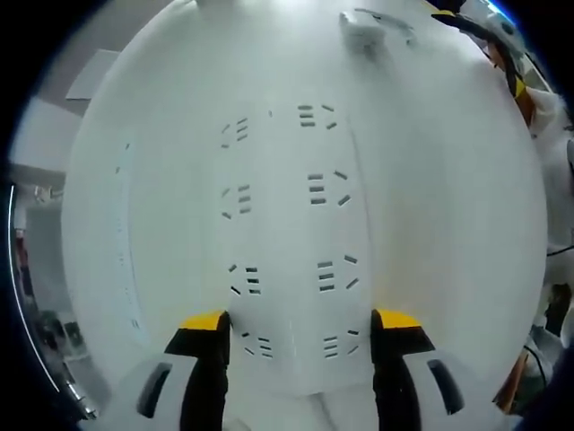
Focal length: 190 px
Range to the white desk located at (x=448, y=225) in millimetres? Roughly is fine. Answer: 113
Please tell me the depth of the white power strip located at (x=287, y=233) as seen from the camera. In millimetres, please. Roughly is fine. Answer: 98
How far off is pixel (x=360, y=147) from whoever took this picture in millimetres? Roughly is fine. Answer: 123
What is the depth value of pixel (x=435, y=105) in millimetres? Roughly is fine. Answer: 114
